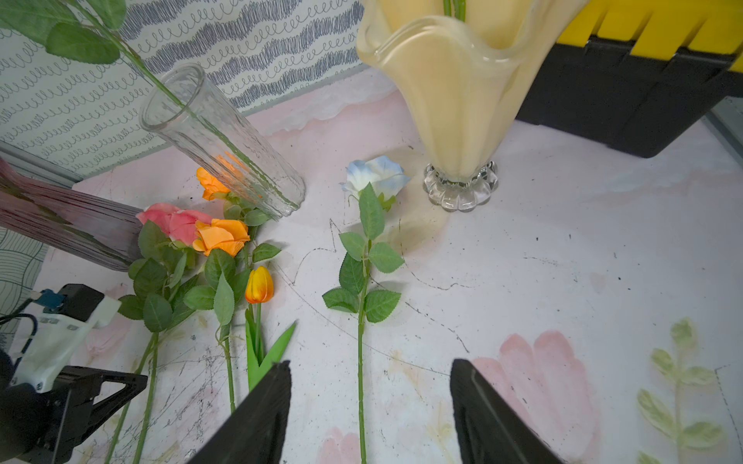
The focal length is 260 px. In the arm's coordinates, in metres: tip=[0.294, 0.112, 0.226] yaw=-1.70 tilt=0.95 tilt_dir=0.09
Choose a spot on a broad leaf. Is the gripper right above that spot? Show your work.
Broad leaf: pixel (383, 300)
Spot straight below the gripper: (426, 368)
Offset right in the image ≈ -0.041 m
Offset up in the image ≈ 0.064 m
Image right, in the arm's axes = (cos(yaw), sin(yaw)) = (cos(-1.70), sin(-1.70)) = (-0.129, -0.992)
Image up, in the arm's axes = (-sin(yaw), cos(yaw)) = (0.992, -0.129)
Move = offset right × image right + offset up × image up = -0.041 × (-0.129, -0.992) + 0.064 × (0.992, -0.129) = (0.069, 0.032) m
Goal = tip + move = (0.294, 0.112) + (0.069, 0.032) = (0.363, 0.144) m
Distance to move = √(0.069² + 0.032²) = 0.076 m
Lined up (within 0.02 m)? 0.076 ≥ 0.02, so no
